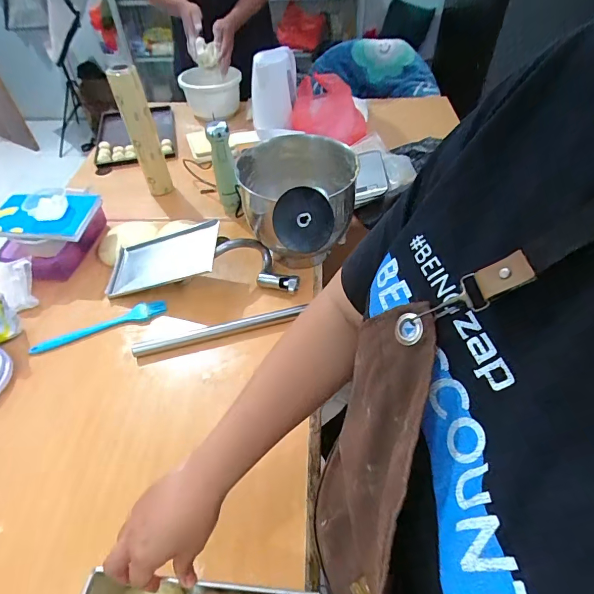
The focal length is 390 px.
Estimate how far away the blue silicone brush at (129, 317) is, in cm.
75.3
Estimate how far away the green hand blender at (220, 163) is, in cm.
90.4
